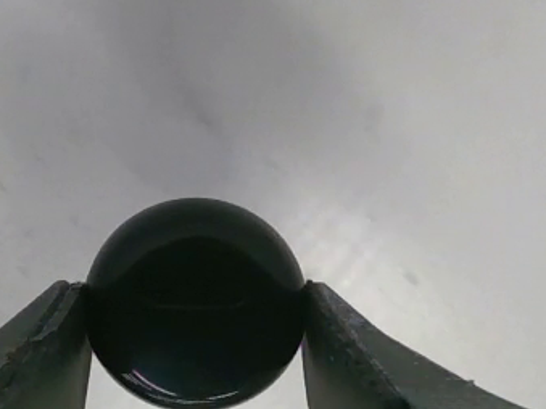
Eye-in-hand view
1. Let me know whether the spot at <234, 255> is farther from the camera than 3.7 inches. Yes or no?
yes
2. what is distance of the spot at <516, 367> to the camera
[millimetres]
about 223 millimetres
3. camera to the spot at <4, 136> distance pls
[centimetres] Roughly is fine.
about 18 centimetres
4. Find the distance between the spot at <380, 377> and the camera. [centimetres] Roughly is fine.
about 9 centimetres
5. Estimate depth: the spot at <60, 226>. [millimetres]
about 192 millimetres
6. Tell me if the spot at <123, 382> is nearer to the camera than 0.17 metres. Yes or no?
yes
